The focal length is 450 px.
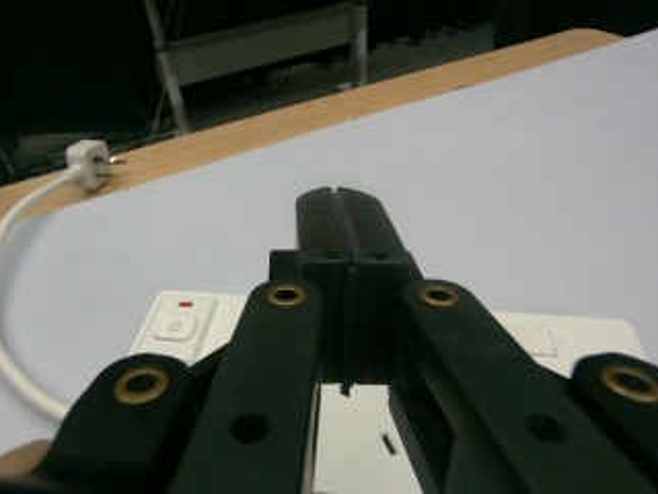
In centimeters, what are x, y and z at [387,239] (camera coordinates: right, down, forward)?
(1.2, -0.1, 9.3)

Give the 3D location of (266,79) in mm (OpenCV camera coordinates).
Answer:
(-305, -807, 2132)

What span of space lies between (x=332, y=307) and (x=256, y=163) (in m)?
0.286

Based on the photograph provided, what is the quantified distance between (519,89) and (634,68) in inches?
4.91

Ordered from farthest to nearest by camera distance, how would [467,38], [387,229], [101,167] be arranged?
1. [467,38]
2. [101,167]
3. [387,229]

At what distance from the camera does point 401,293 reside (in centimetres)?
8.0

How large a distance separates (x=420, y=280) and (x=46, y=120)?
2.041 meters

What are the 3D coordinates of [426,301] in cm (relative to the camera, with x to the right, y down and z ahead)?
(1.7, 0.9, 7.8)

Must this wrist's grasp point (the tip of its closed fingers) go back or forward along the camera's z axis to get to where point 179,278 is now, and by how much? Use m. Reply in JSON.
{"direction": "forward", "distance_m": 0.148}

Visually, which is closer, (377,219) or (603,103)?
(377,219)

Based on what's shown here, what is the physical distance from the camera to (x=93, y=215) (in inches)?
12.35

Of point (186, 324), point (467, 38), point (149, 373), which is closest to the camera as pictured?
point (149, 373)

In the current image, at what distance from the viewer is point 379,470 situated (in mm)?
154

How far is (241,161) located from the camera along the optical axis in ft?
1.176

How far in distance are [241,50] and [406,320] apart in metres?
1.717

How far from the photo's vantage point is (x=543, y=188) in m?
0.310

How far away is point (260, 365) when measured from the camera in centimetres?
6.1

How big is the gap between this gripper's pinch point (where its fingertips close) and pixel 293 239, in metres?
0.173

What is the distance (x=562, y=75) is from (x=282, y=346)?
0.487 m

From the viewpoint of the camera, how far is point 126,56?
1.654m

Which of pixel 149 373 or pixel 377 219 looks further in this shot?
pixel 377 219

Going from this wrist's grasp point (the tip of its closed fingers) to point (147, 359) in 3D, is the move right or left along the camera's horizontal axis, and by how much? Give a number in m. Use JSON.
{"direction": "left", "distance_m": 0.029}

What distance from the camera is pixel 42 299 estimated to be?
0.252 meters

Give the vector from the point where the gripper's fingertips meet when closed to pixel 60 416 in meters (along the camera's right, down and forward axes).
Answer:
(-0.120, 0.072, 0.075)

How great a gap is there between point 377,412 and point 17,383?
0.167 metres

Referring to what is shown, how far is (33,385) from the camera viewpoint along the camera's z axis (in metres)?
0.199

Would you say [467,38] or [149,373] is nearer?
[149,373]
